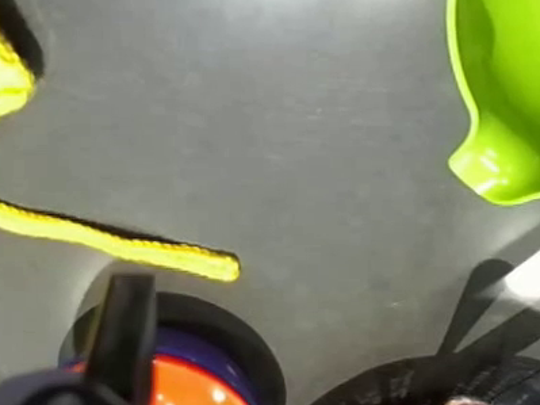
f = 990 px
Prompt: Report the depth value at the spot at pixel (x=122, y=121). Answer in inches.
Response: About 20.6 inches from the camera.

Prompt: how far is it the spot at pixel (x=328, y=155) to the grey counter near (x=244, y=114)
Answer in inches.
Response: ~1.9 inches

Prompt: What distance is the grey counter near (x=244, y=114) from the camera at (inches)?
Response: 20.2 inches.

Prompt: Tell me which of the spot at pixel (x=341, y=30) and the spot at pixel (x=267, y=325) is more distant from the lens.
Response: The spot at pixel (x=267, y=325), by depth.

Prompt: Estimate, in the real 3D scene, the distance from the spot at pixel (x=90, y=100) to the spot at pixel (x=122, y=121). Answer in inches.
Response: My estimate is 0.8 inches.

